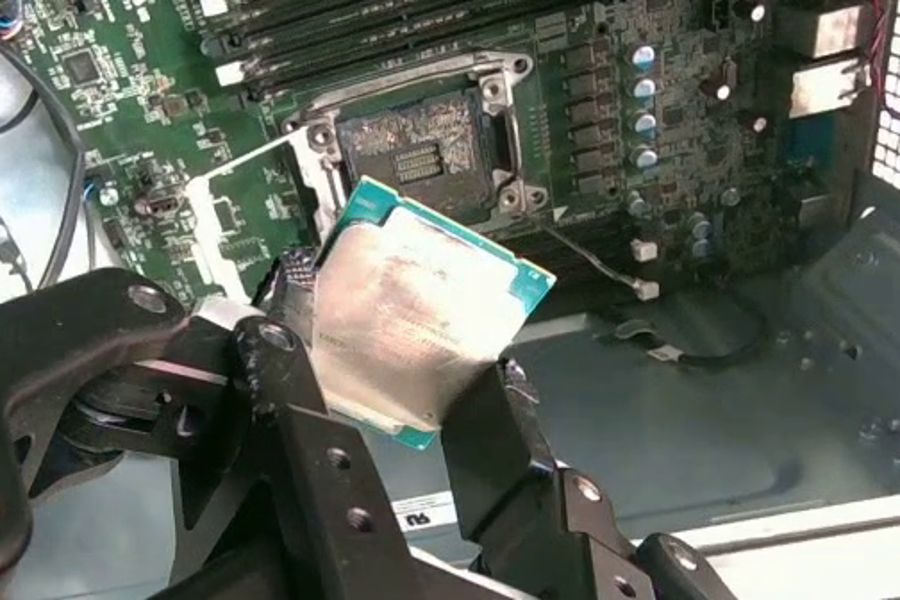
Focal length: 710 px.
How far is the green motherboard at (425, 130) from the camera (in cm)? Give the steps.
Physical span ≈ 29.2 cm
Edges: (81, 130), (788, 130)
Span in pixels = 788 - 81 = 707 px
Depth = focal length · physical span / span in pixels = 710 · 29.2 / 707 = 29.3 cm
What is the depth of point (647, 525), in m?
0.23
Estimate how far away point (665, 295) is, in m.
0.33
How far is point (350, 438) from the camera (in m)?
0.09
